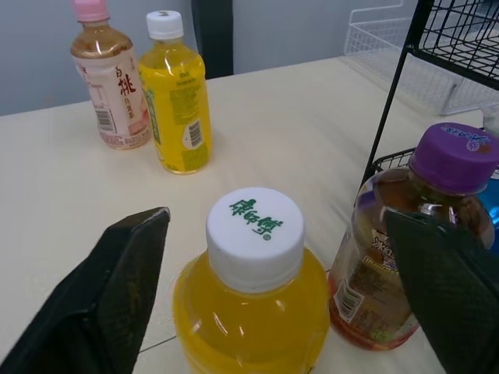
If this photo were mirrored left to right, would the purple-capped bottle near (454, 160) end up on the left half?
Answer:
Yes.
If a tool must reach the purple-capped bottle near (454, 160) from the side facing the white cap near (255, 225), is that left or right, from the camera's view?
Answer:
Left.
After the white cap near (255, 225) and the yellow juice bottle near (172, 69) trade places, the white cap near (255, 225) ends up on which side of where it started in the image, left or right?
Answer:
Left.
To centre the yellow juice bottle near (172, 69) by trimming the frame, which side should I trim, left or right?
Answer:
Right.
